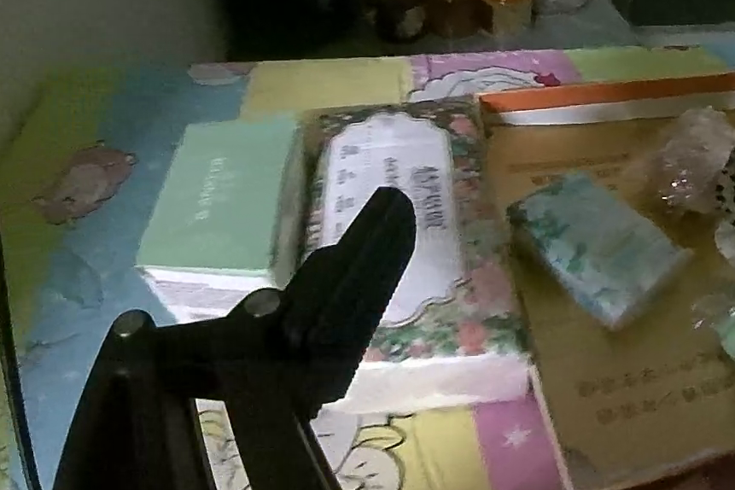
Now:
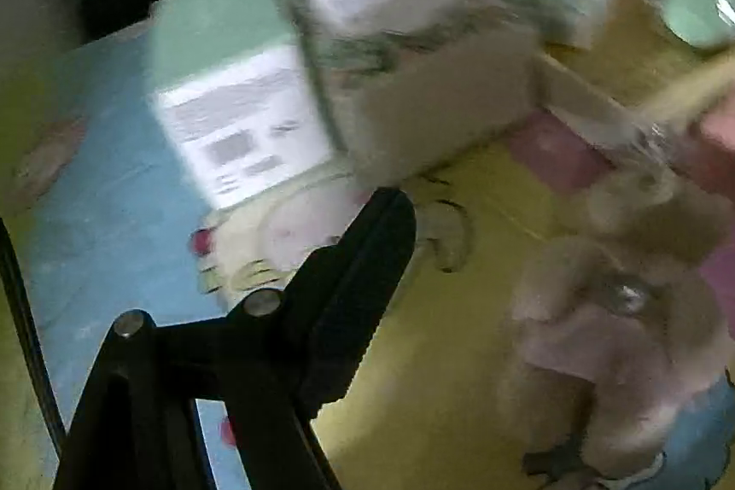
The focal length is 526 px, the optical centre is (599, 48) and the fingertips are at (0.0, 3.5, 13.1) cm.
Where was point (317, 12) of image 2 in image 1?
[315, 233]
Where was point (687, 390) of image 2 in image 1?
out of view
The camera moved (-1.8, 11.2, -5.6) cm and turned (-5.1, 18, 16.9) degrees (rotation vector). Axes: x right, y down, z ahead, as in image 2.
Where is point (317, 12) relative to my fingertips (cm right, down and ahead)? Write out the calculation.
Same point in image 1: (315, 233)
Lens distortion: too large to triangulate
Estimated depth ≈ 20.2 cm
Right of the camera ≈ -12.1 cm
Down from the camera ≈ -1.6 cm
Offset = (right, down, depth) - fingertips = (-12.1, -1.6, 20.2) - (0.0, 3.5, 13.1) = (-12.1, -5.1, 7.1) cm
Would the fingertips close on that exact spot? no
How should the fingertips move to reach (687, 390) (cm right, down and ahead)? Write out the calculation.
Same point in image 1: out of view, so can't triangulate
Estimated depth ≈ 12.0 cm
Right of the camera ≈ 2.4 cm
Down from the camera ≈ 9.3 cm
Offset = (right, down, depth) - fingertips = (2.4, 9.3, 12.0) - (0.0, 3.5, 13.1) = (2.4, 5.8, -1.1) cm
Would the fingertips close on that exact spot? no
